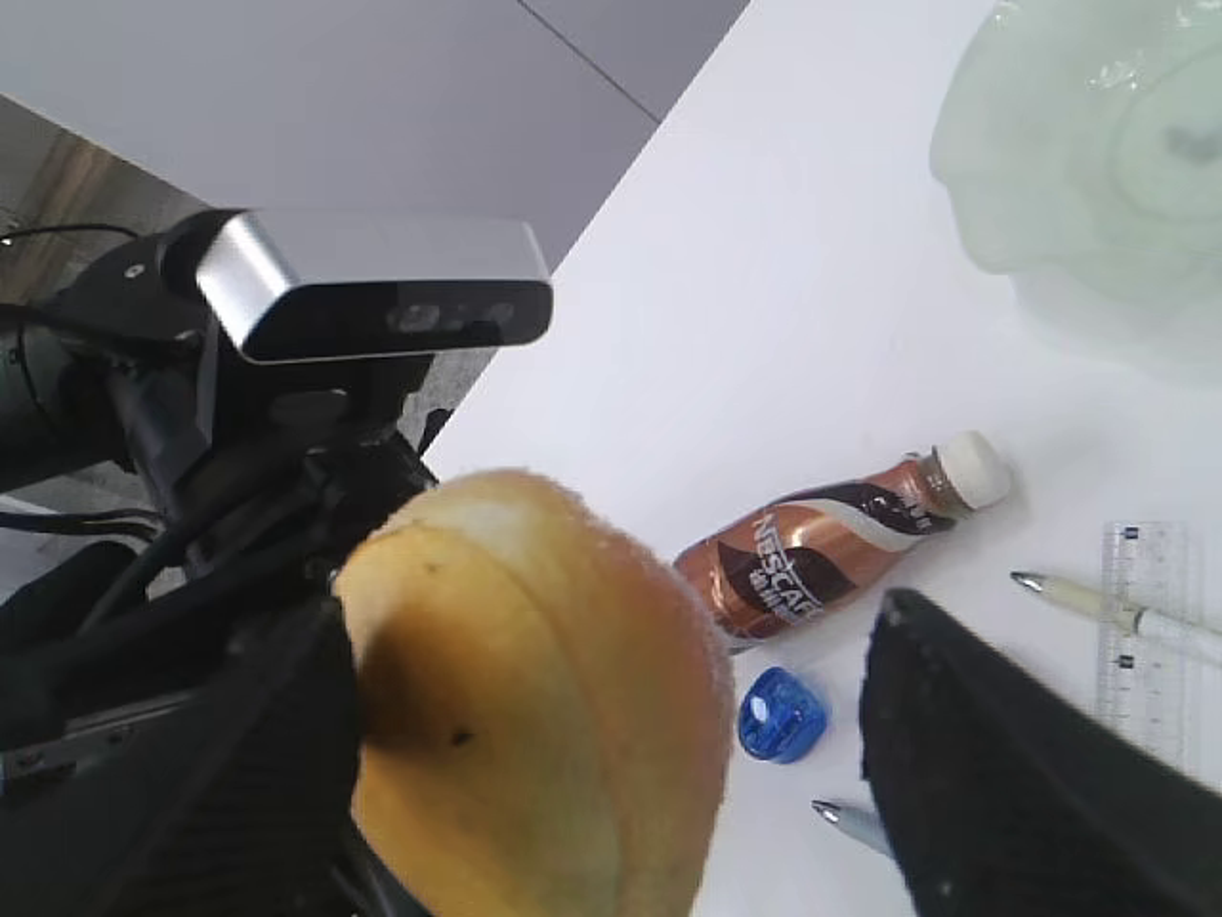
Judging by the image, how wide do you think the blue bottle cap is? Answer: approx. 41 millimetres
